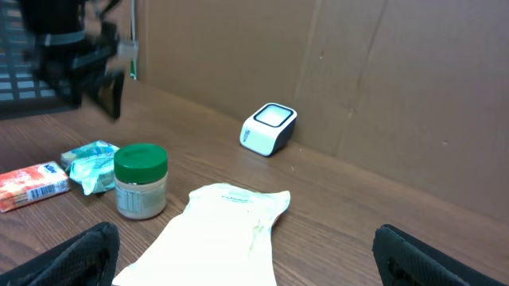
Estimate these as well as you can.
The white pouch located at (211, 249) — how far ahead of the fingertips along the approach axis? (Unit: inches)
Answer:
Approximately 5.6 in
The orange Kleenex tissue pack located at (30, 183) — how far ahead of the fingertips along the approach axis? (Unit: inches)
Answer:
Approximately 8.2 in
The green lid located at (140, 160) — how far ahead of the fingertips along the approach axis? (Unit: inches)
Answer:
Approximately 8.4 in
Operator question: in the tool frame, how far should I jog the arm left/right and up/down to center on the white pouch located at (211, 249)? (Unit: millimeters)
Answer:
Left: 47 mm; down: 160 mm
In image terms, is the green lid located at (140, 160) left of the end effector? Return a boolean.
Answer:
True
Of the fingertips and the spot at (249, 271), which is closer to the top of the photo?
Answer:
The fingertips
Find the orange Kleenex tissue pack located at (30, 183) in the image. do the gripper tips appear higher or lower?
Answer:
Lower
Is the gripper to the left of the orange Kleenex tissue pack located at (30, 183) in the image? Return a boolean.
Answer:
False
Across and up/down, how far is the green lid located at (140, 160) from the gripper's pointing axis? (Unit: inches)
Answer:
Left: 5.6 in; down: 3.4 in
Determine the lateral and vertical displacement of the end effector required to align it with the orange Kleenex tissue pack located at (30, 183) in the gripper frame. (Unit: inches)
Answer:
Left: 11.5 in; down: 4.7 in
